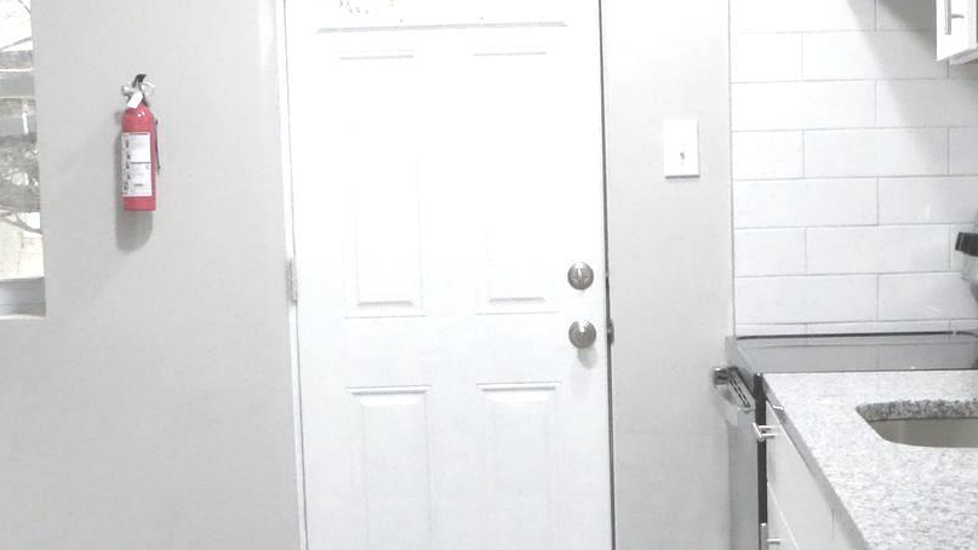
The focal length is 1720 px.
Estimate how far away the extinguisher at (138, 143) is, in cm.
375.5
